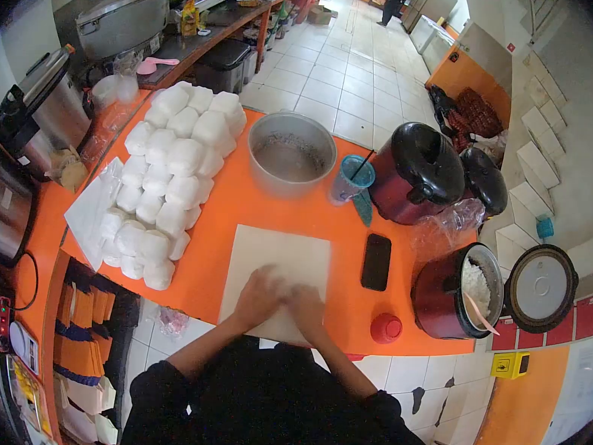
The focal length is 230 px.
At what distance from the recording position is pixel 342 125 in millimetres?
1988

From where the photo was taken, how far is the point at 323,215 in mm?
653

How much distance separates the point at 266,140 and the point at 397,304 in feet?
2.048

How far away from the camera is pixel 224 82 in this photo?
1317 mm

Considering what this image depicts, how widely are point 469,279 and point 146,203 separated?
915mm

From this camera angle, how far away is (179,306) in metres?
0.477

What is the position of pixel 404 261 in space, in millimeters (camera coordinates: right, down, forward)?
(328, 118, 648)

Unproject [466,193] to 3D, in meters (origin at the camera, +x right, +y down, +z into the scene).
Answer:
(0.551, -0.093, 0.602)

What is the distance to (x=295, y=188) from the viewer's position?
66.8cm

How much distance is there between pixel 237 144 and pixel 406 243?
0.609m

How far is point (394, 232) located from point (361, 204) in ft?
0.463

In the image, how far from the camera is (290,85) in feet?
6.694

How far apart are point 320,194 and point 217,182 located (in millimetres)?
298

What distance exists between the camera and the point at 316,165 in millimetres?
683

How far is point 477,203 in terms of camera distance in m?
0.587

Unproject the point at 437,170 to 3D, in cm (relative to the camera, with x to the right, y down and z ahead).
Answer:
(36.5, -13.5, 51.2)

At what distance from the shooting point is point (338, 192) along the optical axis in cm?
69.2

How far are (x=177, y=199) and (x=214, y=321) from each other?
290 mm

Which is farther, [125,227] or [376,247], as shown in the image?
[376,247]
